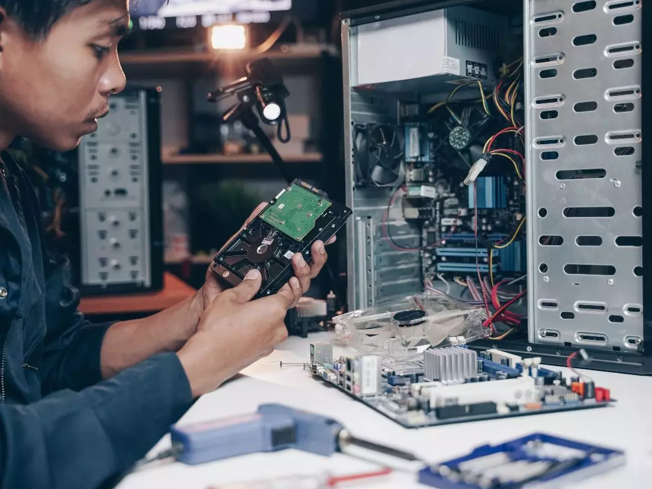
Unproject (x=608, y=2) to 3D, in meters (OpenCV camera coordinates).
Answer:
(0.40, -0.34, 1.01)

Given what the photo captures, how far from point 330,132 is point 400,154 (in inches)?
74.2

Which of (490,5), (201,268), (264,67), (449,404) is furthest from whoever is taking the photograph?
(201,268)

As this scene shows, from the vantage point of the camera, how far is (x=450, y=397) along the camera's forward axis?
2.53 ft

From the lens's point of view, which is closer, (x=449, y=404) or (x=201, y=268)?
(x=449, y=404)

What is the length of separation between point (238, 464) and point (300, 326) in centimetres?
69

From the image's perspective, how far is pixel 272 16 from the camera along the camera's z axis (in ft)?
11.5

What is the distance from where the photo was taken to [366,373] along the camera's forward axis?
0.85 meters

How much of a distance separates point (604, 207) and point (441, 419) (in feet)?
1.50

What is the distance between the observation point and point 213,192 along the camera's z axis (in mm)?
3440

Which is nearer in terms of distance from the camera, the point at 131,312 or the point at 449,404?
the point at 449,404

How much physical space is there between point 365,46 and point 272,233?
16.0 inches

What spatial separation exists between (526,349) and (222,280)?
0.49 m

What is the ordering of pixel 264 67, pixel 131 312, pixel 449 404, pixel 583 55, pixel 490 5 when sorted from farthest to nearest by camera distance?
pixel 131 312
pixel 264 67
pixel 490 5
pixel 583 55
pixel 449 404

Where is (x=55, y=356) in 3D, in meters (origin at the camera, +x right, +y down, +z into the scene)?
(-0.44, 0.18, 1.16)

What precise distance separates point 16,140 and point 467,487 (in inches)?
38.2

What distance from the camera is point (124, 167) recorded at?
2068mm

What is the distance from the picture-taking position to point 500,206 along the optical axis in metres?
1.28

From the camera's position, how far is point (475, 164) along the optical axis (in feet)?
3.98

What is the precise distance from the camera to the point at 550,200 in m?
1.08

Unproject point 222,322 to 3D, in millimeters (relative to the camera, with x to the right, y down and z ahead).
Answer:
(-132, 99, 905)

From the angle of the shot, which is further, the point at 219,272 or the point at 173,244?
the point at 173,244

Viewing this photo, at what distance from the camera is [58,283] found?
3.91 feet
